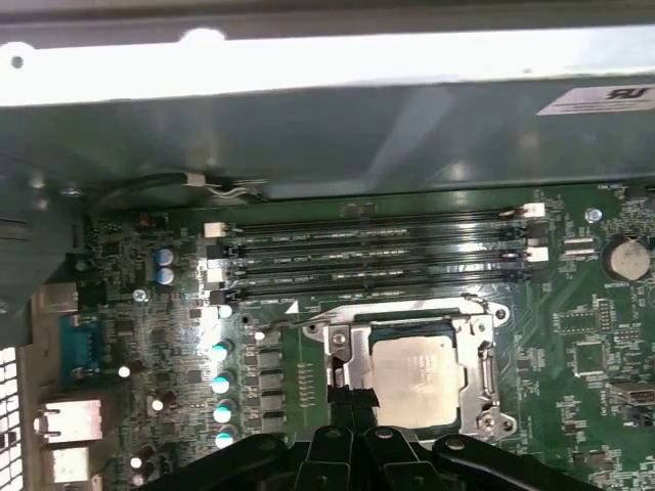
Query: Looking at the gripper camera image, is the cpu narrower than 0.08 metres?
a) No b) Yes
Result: b
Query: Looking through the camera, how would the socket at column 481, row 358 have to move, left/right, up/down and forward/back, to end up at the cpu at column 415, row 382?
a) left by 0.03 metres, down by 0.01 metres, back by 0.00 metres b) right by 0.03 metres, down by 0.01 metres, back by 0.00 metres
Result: a
